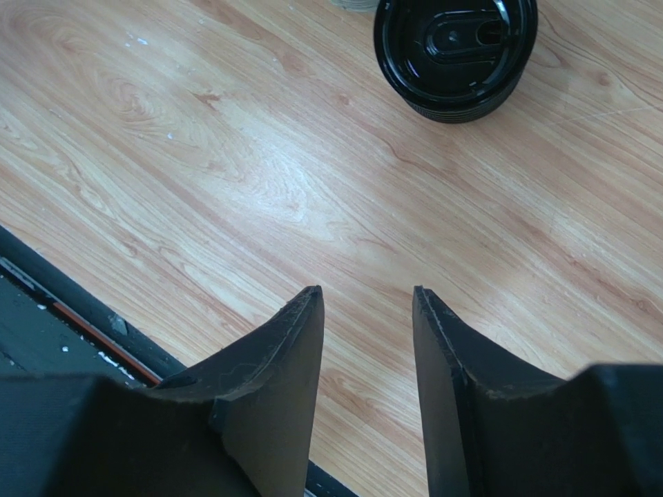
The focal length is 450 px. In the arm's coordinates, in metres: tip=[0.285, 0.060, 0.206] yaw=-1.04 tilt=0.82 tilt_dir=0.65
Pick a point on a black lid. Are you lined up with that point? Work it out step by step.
Black lid: pixel (452, 43)
Spot straight below the gripper: (403, 251)
Offset right in the picture ≈ 0.034 m
Offset up in the picture ≈ 0.129 m
Picture right, in the arm's axes = (cos(yaw), sin(yaw)) = (cos(-1.04), sin(-1.04)) = (0.506, -0.862)
Picture up, in the arm's axes = (-sin(yaw), cos(yaw)) = (0.862, 0.506)
Move = offset right * picture right + offset up * picture up = 0.034 * (0.506, -0.862) + 0.129 * (0.862, 0.506) = (0.128, 0.036) m
Target = tip + move = (0.285, 0.060) + (0.128, 0.036) = (0.413, 0.096) m
Length of the move = sqrt(0.128^2 + 0.036^2) = 0.133 m
Lined up (within 0.02 m)? 0.133 >= 0.02, so no
